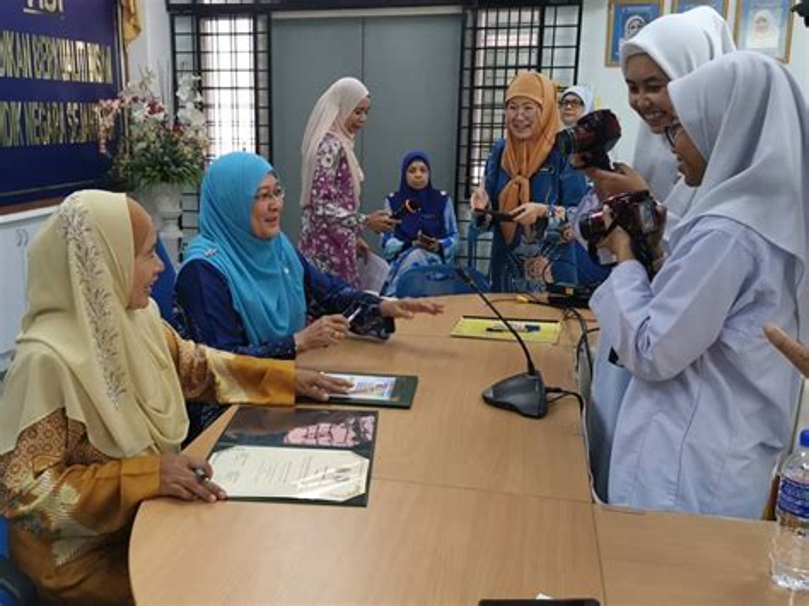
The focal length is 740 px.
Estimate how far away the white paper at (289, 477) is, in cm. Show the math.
Opposite edges: (209, 464), (369, 473)
True size across the line of sight ≈ 28.2 cm
Size in the image = sqrt((369 - 209)^2 + (473 - 464)^2) = 160 px
Distance = focal length * true size / size in the image = 740 * 28.2 / 160 = 130.4 cm
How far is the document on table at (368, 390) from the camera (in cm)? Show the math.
Opposite edges: (329, 375), (418, 379)
True size across the line of sight ≈ 20.8 cm
Size in the image = sqrt((418 - 329)^2 + (379 - 375)^2) = 89 px
Distance = focal length * true size / size in the image = 740 * 20.8 / 89 = 172.9 cm
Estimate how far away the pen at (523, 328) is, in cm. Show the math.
Opposite edges: (486, 328), (540, 328)
True size across the line of sight ≈ 17.1 cm
Size in the image = 540 - 486 = 54 px
Distance = focal length * true size / size in the image = 740 * 17.1 / 54 = 234.3 cm
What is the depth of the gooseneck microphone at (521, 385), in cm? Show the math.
Opposite edges: (462, 267), (490, 405)
True size across the line of sight ≈ 31.8 cm
Size in the image = sqrt((490 - 462)^2 + (405 - 267)^2) = 141 px
Distance = focal length * true size / size in the image = 740 * 31.8 / 141 = 166.9 cm
